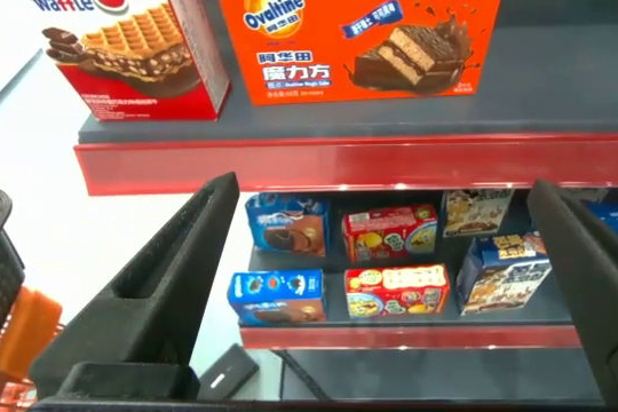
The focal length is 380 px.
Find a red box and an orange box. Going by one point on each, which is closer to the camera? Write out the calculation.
Red box: pixel (388, 291), depth ≈ 53.3 cm
Orange box: pixel (362, 49), depth ≈ 25.6 cm
Comparison: 25.6 < 53.3
Answer: orange box
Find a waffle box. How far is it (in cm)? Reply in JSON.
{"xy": [131, 49], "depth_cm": 23.5}
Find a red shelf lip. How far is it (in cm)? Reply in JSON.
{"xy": [497, 159], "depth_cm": 27.1}
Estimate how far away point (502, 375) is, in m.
0.892
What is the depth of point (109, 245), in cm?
128.5
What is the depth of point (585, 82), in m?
0.292
